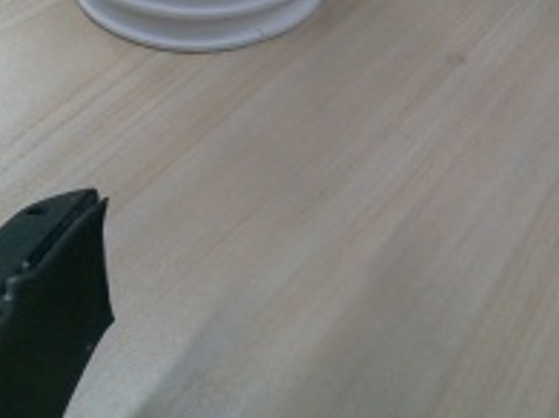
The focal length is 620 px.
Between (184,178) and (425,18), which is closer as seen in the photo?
(184,178)

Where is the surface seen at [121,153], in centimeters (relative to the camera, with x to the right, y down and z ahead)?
(-4.1, -1.5, 16.2)

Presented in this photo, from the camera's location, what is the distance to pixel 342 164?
0.165 m

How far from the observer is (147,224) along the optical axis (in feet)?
0.489

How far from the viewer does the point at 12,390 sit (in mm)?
67

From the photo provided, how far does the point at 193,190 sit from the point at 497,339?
79 millimetres

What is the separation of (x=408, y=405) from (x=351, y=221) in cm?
4.6

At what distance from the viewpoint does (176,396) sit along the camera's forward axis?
0.125 meters

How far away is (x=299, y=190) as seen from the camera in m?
0.159

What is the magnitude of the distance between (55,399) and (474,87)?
0.152 metres

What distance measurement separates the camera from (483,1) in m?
0.216

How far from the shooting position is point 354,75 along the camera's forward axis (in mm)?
187

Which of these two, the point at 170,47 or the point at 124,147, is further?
the point at 170,47

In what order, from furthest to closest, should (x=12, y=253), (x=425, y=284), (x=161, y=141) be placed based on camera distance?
(x=161, y=141) → (x=425, y=284) → (x=12, y=253)

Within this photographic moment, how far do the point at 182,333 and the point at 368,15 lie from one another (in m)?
0.127

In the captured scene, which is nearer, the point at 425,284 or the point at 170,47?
the point at 425,284

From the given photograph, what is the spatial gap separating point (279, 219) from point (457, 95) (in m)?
0.072

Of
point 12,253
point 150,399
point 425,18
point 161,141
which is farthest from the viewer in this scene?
point 425,18

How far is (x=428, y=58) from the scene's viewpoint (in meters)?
0.194

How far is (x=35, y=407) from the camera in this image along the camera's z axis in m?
0.073

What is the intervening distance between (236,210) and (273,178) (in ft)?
0.046

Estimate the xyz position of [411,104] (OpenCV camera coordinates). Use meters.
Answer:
(0.039, -0.031, 0.181)

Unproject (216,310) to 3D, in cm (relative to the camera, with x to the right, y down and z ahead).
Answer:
(-1.4, 2.2, 13.7)
